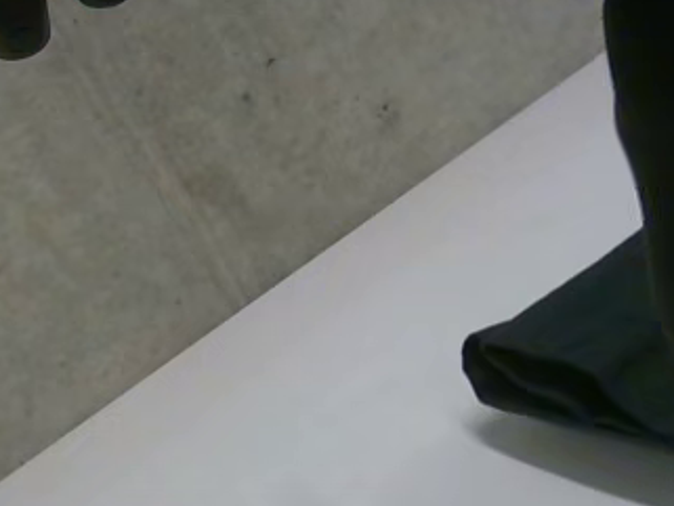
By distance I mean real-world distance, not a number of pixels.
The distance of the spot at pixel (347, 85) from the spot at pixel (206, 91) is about 5.2 in.
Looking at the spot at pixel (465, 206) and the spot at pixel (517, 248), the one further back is the spot at pixel (465, 206).
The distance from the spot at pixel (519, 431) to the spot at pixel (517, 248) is 7.5 in.
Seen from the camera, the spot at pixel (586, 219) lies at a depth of 19.6 in.
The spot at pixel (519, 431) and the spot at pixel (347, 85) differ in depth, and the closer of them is the spot at pixel (519, 431).
